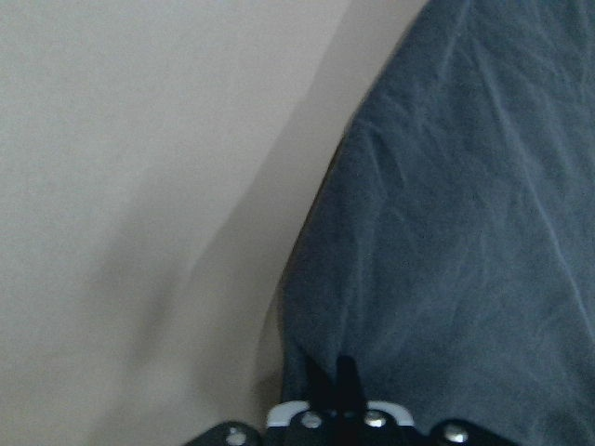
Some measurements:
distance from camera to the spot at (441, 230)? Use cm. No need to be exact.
21 cm

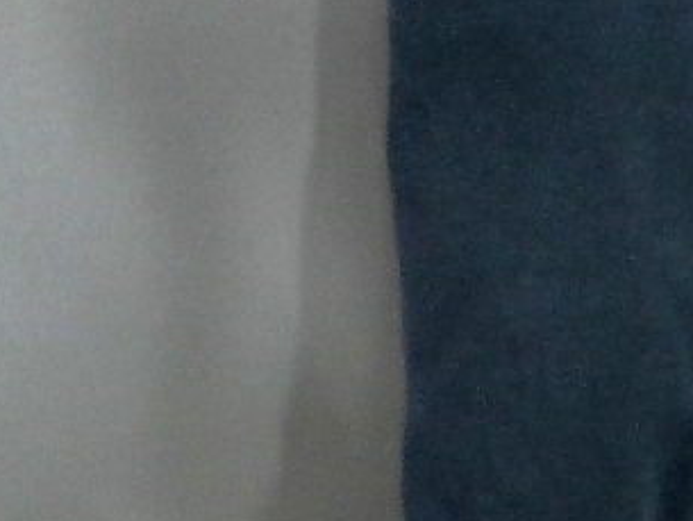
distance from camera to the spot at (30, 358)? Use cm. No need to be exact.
14 cm

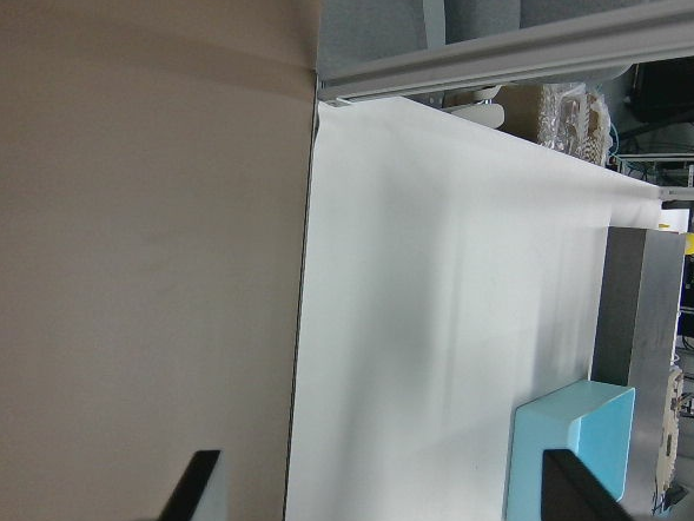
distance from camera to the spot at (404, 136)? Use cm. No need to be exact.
70 cm

